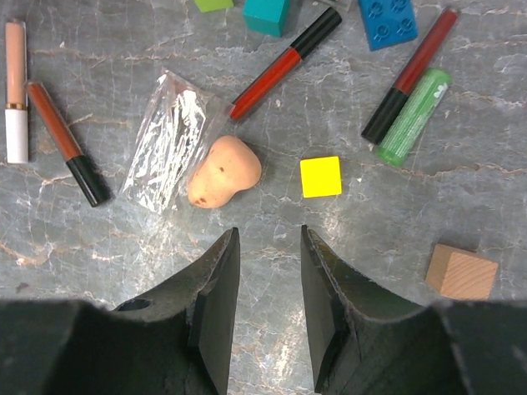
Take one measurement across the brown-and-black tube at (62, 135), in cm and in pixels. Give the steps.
True size: about 10.2 cm
Endpoints: (30, 82), (102, 202)
Apparent size = sqrt((102 - 30)^2 + (202 - 82)^2) = 140 px
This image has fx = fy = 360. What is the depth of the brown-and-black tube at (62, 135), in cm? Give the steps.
Distance = focal length * true size / apparent size = 360 * 10.2 / 140 = 26.2 cm
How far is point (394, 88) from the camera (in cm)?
24.3
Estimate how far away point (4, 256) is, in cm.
28.1
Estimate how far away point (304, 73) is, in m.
0.257
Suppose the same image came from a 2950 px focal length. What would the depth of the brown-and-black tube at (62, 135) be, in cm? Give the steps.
Distance = focal length * true size / apparent size = 2950 * 10.2 / 140 = 214.9 cm
